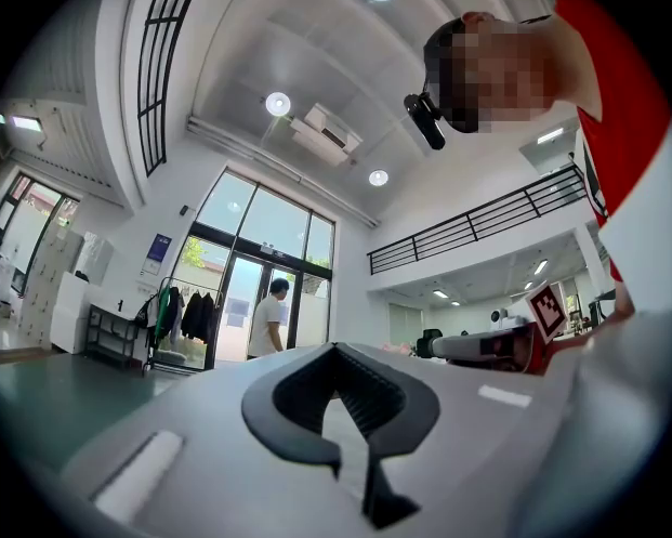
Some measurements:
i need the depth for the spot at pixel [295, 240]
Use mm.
The spot at pixel [295, 240] lies at roughly 4076 mm from the camera.
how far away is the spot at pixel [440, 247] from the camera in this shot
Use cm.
The spot at pixel [440, 247] has a depth from the camera of 363.3 cm.
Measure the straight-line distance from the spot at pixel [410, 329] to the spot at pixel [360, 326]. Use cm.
The distance from the spot at pixel [410, 329] to the spot at pixel [360, 326] is 313.8 cm.
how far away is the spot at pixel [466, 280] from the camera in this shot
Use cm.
The camera sees the spot at pixel [466, 280] at a depth of 422.9 cm.
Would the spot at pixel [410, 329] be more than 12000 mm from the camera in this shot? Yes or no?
no
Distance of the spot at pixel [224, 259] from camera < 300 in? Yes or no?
yes
